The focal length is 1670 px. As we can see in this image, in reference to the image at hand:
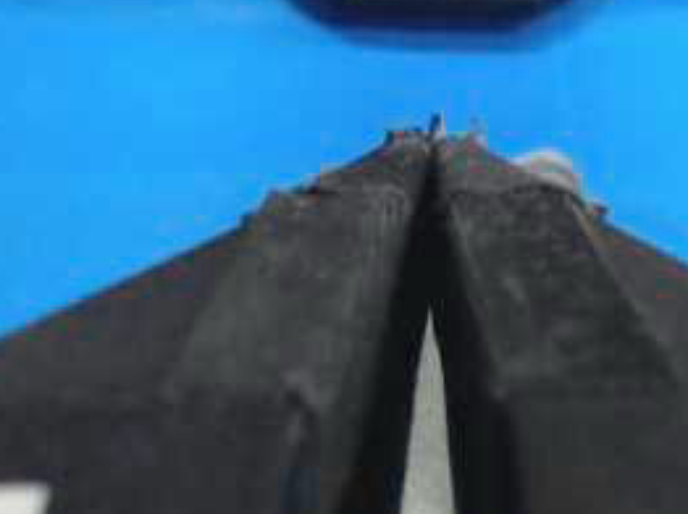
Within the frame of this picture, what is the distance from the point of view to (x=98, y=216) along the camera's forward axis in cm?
66.2

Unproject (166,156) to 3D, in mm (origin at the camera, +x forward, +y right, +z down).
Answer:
(696, -73, -42)

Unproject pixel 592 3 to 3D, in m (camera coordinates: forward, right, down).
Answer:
(0.794, 0.119, -0.122)

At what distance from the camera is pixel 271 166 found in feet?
2.256

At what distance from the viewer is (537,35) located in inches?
30.32

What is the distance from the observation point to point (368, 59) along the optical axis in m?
0.755

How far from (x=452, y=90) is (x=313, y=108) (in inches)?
2.46

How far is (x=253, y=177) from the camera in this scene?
0.680 m

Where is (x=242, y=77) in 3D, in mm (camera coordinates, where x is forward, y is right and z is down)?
(745, -45, -80)

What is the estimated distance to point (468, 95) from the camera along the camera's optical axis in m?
0.728

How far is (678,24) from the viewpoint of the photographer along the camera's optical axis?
77.6cm

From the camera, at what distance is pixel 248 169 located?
0.688 meters

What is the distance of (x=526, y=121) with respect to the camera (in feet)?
2.334
